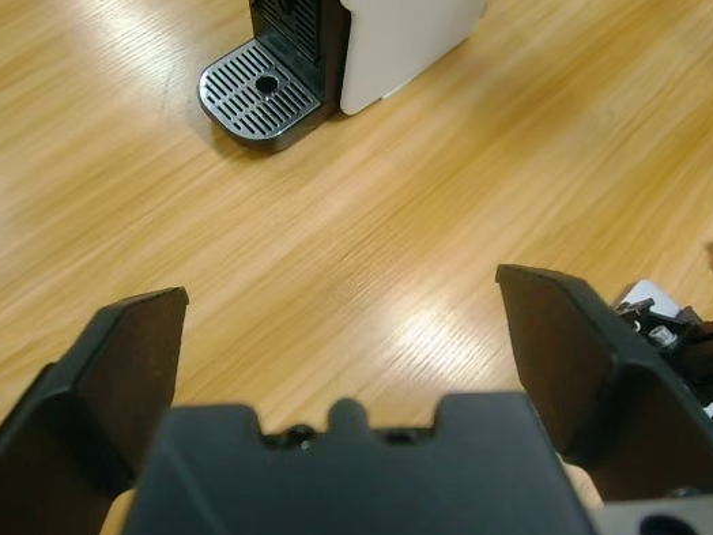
> Would you say the drip tray is wider than 4 cm? (Y/N)
Y
